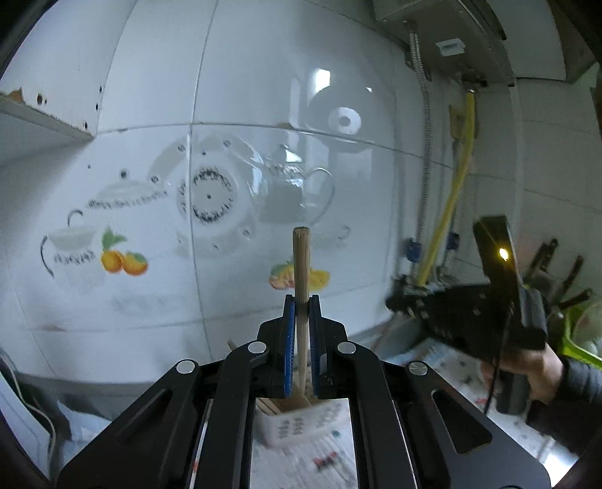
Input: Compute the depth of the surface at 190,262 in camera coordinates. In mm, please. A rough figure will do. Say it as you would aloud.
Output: two hundred fifty-eight millimetres
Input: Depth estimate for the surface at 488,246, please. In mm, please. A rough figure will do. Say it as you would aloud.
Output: one hundred twenty-seven millimetres
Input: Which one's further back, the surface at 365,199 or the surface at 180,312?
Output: the surface at 365,199
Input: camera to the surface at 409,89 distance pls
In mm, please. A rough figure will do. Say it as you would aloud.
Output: three hundred fifty-three millimetres
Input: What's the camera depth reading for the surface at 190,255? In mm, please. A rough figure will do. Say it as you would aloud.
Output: two hundred fifty-six millimetres
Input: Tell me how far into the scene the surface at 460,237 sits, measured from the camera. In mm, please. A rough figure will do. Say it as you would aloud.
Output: five hundred fifty-four millimetres
